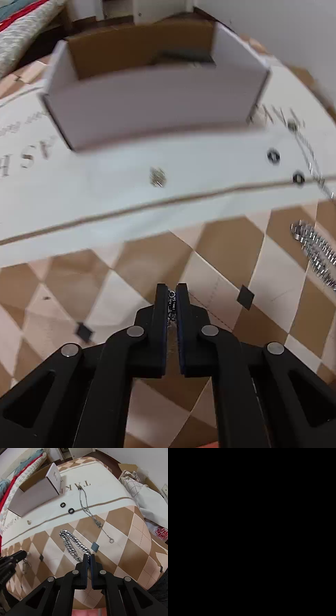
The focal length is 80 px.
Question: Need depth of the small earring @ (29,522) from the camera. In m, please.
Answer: 0.202 metres

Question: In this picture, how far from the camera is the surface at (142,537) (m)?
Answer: 0.115 metres

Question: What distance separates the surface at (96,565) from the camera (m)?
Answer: 0.087 metres

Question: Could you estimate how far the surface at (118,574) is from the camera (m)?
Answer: 0.112 metres

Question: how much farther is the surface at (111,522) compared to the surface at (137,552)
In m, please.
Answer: 0.030 metres

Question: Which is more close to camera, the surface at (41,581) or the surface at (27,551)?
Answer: the surface at (41,581)

